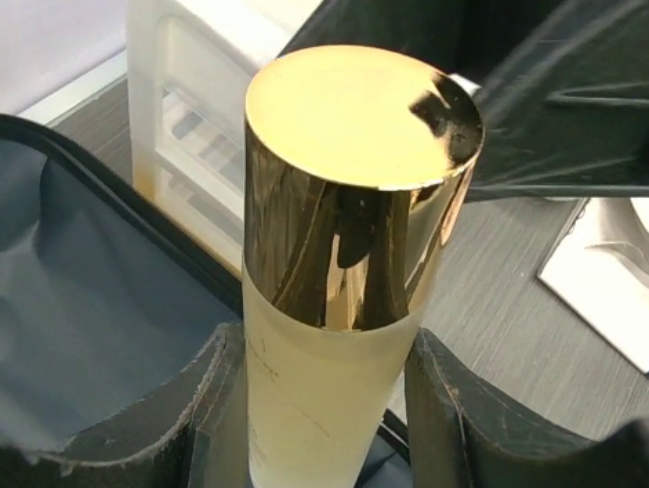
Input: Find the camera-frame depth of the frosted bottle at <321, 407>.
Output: 137 millimeters
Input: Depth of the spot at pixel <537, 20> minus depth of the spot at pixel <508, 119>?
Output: 47 millimeters
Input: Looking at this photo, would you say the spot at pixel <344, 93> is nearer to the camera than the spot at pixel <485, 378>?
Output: Yes
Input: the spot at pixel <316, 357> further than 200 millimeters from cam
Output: No
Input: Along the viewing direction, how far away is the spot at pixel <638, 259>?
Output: 590 millimeters
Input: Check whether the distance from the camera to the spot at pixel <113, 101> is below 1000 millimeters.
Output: Yes
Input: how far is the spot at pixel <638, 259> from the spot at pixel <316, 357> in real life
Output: 586 millimeters
